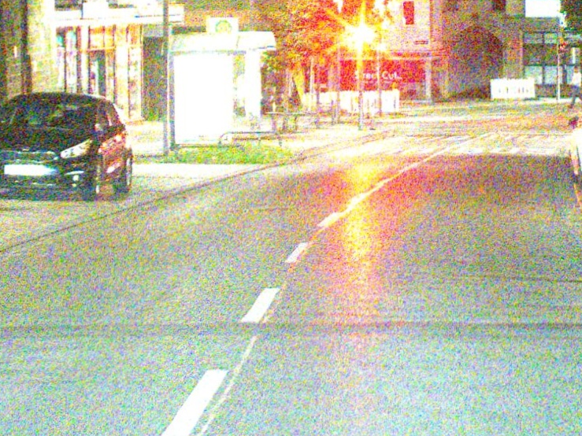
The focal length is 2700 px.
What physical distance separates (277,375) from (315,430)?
2.45 m

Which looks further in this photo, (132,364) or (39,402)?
(132,364)

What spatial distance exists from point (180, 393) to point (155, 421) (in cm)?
115

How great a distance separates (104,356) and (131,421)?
2.94 metres

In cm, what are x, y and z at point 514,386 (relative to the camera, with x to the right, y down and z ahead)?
(115, 86, 1385)

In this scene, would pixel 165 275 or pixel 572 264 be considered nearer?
pixel 165 275

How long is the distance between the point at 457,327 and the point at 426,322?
0.39 metres

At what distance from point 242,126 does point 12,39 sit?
40.3 feet

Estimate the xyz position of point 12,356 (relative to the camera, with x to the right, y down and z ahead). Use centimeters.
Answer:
(-160, 79, 1570)

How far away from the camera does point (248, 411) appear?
13.1m

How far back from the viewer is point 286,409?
12.9m

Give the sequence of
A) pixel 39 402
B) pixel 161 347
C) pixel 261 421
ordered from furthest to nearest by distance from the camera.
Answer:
pixel 161 347, pixel 39 402, pixel 261 421

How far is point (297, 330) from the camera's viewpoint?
17026 millimetres

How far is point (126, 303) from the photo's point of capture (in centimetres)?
1966

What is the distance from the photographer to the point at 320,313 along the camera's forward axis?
1857cm

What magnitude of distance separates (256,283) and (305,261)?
2896mm

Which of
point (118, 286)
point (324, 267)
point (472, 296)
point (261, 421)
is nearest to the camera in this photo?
point (261, 421)

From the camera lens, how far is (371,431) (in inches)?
473

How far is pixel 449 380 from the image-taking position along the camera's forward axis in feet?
46.1

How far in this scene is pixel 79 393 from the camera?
13.6 m

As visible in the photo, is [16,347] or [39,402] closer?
[39,402]

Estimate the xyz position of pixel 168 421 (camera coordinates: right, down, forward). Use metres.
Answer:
(-0.56, 0.94, 12.60)

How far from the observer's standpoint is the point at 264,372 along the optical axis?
47.4ft
